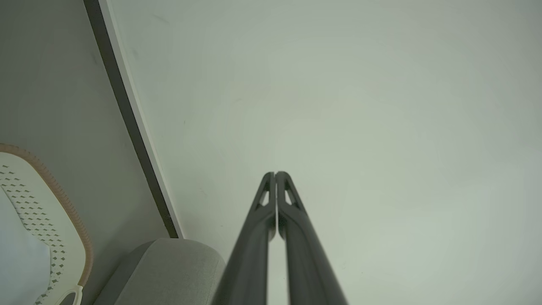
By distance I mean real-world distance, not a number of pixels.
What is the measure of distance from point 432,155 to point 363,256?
58.4 centimetres

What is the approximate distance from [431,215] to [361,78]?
0.667 metres

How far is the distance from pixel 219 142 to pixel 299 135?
0.881 ft

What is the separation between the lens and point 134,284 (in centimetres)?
53.9

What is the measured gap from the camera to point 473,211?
81.2cm

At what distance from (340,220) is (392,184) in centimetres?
25.2

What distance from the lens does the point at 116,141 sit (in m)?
0.638

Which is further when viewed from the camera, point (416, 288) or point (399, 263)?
point (416, 288)

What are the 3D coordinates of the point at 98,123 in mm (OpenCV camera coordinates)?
(-489, -109, 567)

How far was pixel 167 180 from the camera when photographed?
2.626ft

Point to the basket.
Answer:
[46,220]

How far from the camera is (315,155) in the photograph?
2.345ft

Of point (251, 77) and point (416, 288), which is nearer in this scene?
point (251, 77)

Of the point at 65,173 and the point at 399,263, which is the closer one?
the point at 65,173

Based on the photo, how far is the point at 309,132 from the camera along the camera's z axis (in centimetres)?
67.1

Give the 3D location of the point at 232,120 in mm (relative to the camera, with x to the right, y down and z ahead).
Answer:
(-124, -132, 658)

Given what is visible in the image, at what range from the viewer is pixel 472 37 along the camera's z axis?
0.502 meters

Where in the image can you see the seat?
(169, 267)

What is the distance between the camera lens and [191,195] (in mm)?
836
